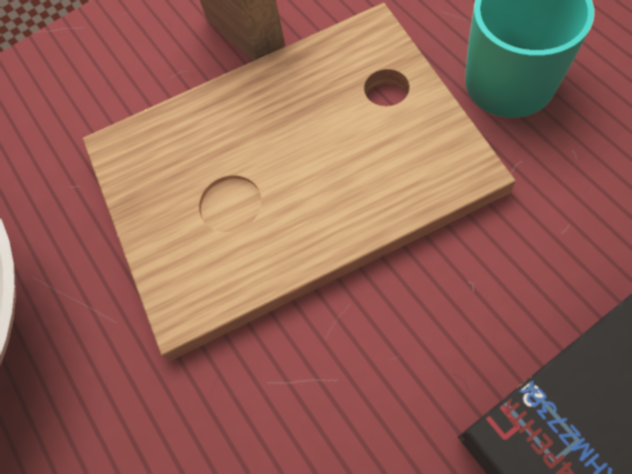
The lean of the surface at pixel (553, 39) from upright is 4°.
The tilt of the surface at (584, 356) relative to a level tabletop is 0°.
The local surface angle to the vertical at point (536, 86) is 3°.
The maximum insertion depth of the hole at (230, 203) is 0.3 cm.
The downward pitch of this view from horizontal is 66°.
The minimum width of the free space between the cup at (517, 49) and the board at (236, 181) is 1.1 cm.
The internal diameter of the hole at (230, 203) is 2.7 cm.
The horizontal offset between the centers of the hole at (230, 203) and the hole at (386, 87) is 8.8 cm.
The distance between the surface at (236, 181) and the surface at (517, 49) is 12.6 cm.
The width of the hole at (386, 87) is 2.1 cm.
